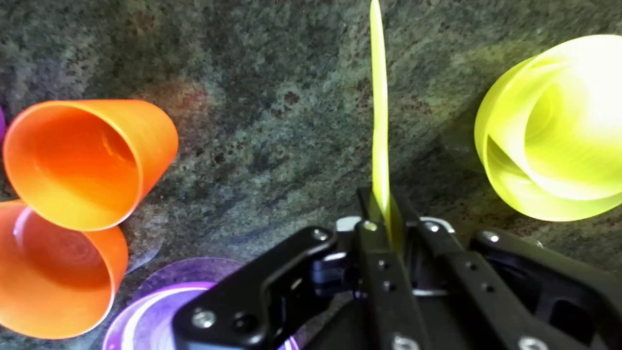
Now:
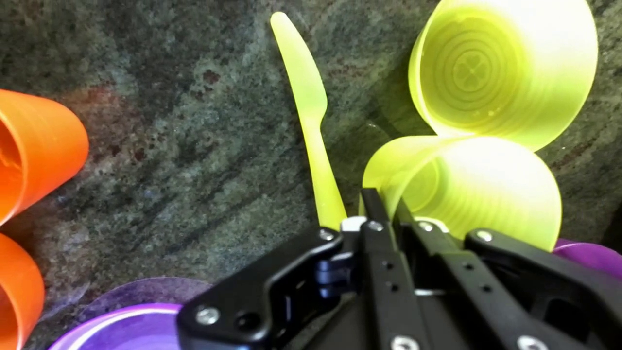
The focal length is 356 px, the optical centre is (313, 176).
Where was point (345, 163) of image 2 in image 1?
[402, 190]
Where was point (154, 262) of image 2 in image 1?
[219, 248]
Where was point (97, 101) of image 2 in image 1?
[189, 108]
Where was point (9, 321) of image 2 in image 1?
[100, 275]
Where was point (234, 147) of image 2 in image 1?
[303, 162]
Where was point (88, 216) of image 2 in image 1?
[169, 202]
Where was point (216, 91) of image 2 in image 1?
[294, 111]
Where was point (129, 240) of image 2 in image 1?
[200, 228]
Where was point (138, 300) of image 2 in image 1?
[201, 277]
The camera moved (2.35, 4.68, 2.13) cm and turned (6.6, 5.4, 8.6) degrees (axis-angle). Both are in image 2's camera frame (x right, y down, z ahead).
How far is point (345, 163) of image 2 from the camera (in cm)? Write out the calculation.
Match in image 1: (402, 190)
Lens distortion: small
Without the rotation = (402, 190) rotated by (-6.6, -5.4, -8.6) degrees = (372, 220)
Parallax in y = 220 − 163 = 57 px
Pixels from centre = 220 − 176 = 44 px
Depth = (focal length × move down − pixels from centre × move ahead) ÷ parallax = (356 × 4.68 − 44 × 2.13) ÷ 57 = (1666.08 − 93.72) ÷ 57 = 1572.36 ÷ 57 = 27.6 cm
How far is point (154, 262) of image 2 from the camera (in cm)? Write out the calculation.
Match in image 1: (219, 248)
Lens distortion: small
Without the rotation = (219, 248) rotated by (-6.6, -5.4, -8.6) degrees = (194, 312)
Parallax in y = 312 − 262 = 50 px
Pixels from centre = 312 − 176 = 136 px
Depth = (focal length × move down − pixels from centre × move ahead) ÷ parallax = (356 × 4.68 − 136 × 2.13) ÷ 50 = (1666.08 − 289.68) ÷ 50 = 1376.4 ÷ 50 = 27.5 cm
